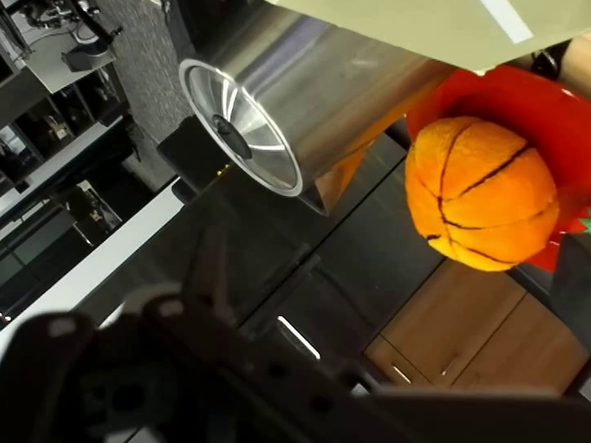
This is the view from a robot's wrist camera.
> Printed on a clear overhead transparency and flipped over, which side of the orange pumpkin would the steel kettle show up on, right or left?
Right.
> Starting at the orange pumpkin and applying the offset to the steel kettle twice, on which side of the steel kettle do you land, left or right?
Left.
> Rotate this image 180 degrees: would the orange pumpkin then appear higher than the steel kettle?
Yes.
